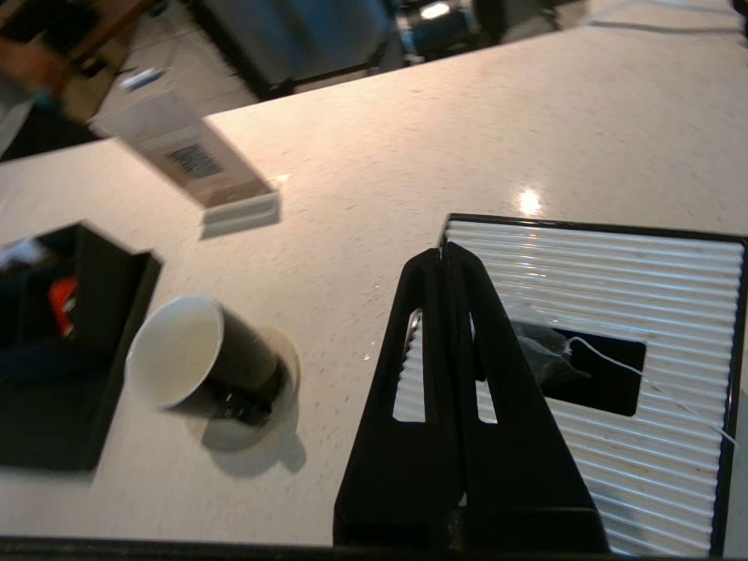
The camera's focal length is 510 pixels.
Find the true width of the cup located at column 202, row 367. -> approximately 3.4 in
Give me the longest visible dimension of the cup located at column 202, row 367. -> approximately 4.7 in
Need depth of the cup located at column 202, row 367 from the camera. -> approximately 14.8 in
